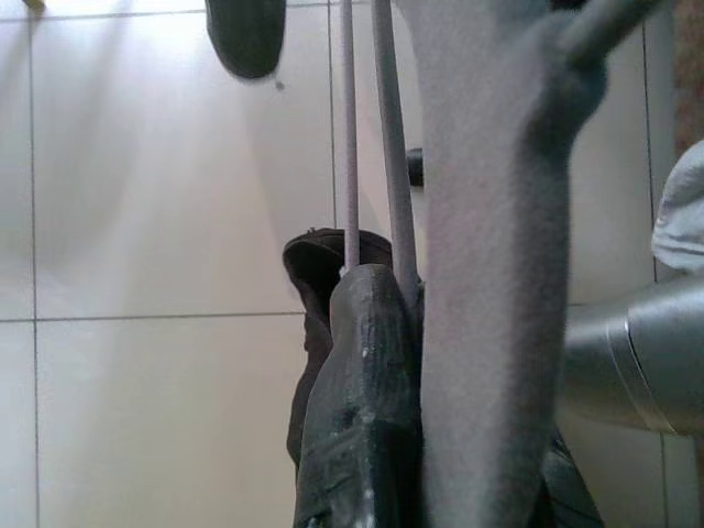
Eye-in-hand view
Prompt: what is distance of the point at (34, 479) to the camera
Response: 81.1 centimeters.

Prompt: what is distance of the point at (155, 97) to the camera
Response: 81.2 centimeters.

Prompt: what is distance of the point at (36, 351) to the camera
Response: 81.2 centimeters.

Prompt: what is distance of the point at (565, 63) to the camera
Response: 7.4 centimeters.

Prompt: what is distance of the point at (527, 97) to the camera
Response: 7.5 centimeters.

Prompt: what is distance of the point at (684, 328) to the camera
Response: 25.3 centimeters.

